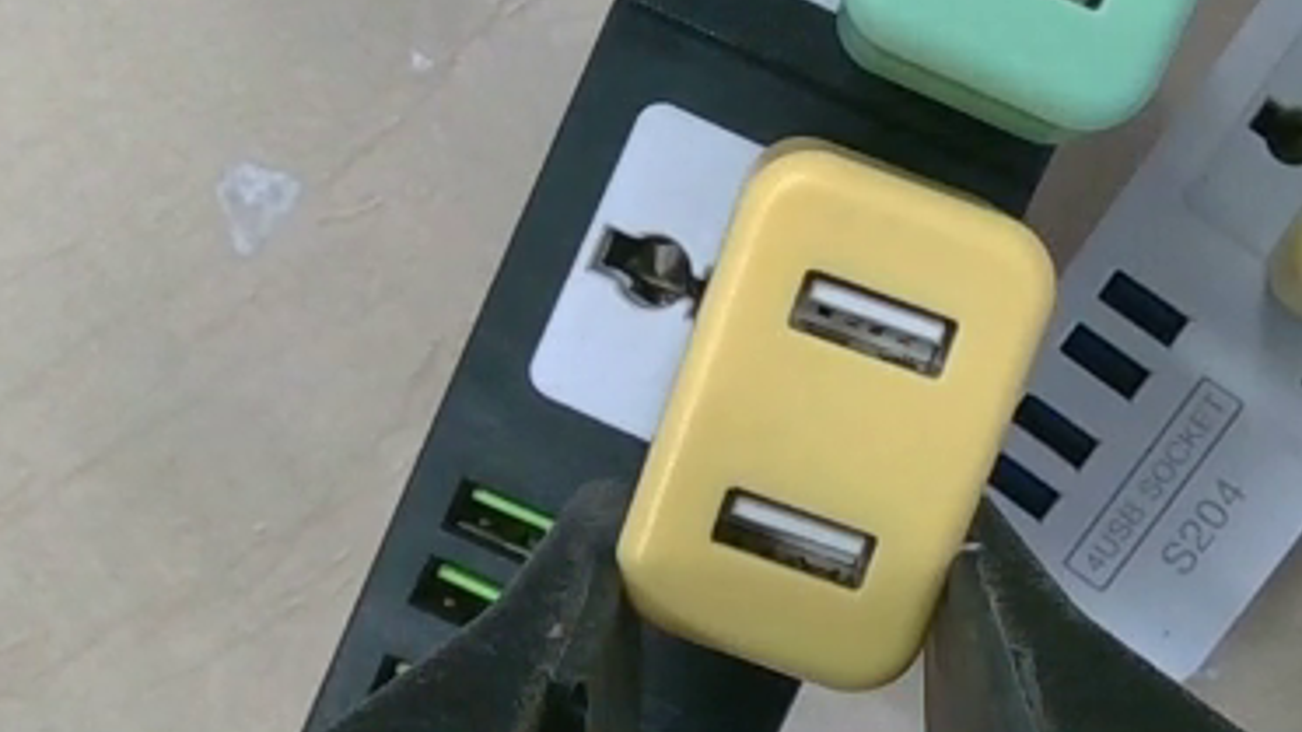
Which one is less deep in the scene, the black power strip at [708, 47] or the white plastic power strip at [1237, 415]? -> black power strip
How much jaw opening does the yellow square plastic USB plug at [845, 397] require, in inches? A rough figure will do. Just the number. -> 1
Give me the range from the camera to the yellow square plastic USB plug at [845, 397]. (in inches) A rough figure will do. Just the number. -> 5
